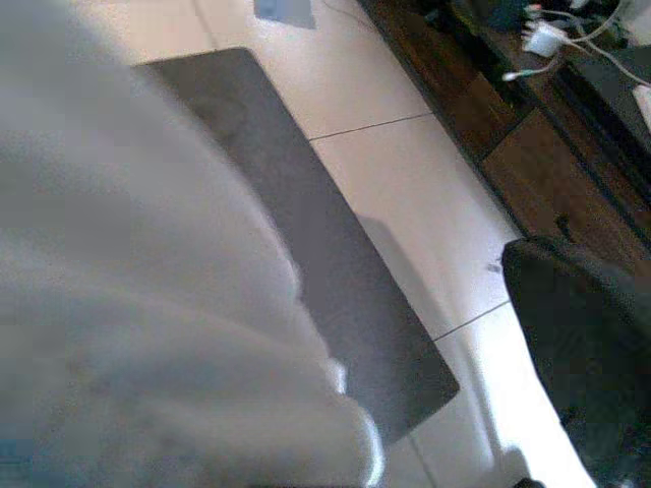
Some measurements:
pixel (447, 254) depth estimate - 0.922 m.
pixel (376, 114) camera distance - 1.022 m.
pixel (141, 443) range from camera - 0.079 m.
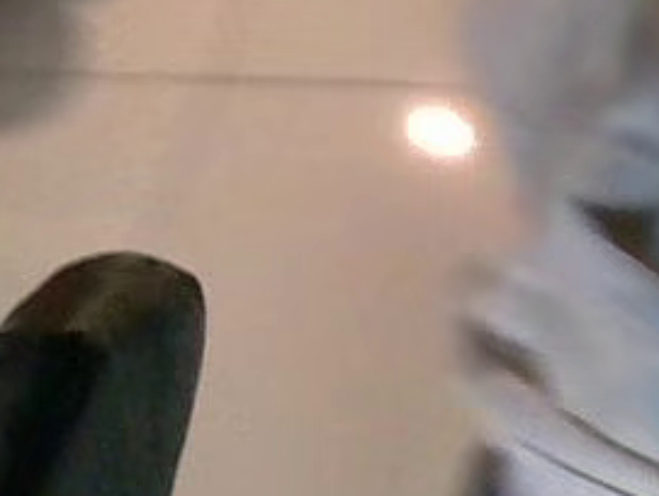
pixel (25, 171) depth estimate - 0.913 m.
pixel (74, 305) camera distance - 0.087 m.
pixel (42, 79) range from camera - 0.942 m.
